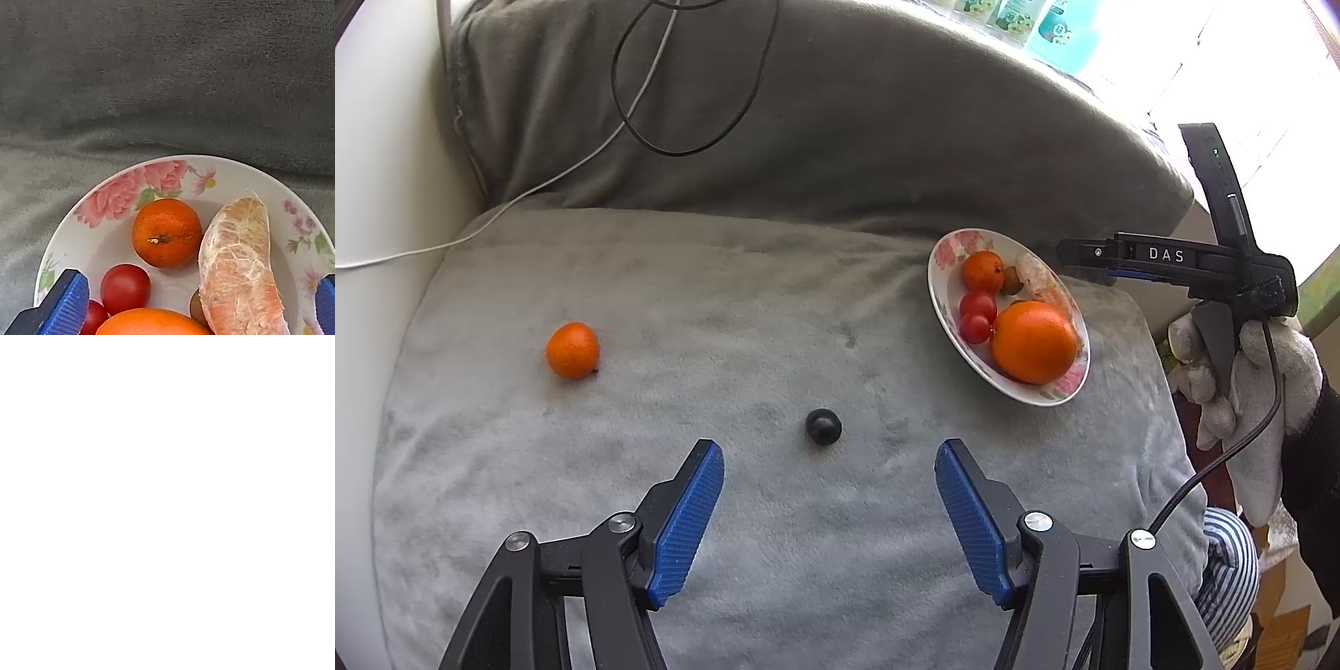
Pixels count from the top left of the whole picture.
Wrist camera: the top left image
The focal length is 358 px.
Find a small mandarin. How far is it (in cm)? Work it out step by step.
Pixel: (167, 232)
Edges: (158, 267), (175, 199)
Size in pixels = sqrt((175 - 158)^2 + (267 - 199)^2) = 70 px
Real size ≈ 4.1 cm
Distance = focal length * real size / size in pixels = 358 * 4.1 / 70 = 21.0 cm
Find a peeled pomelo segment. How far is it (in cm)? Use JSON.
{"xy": [244, 298], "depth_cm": 15.7}
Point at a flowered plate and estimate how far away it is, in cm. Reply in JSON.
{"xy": [237, 167], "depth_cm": 21.2}
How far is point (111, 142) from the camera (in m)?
0.278
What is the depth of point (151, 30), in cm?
17.2
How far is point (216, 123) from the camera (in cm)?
23.2
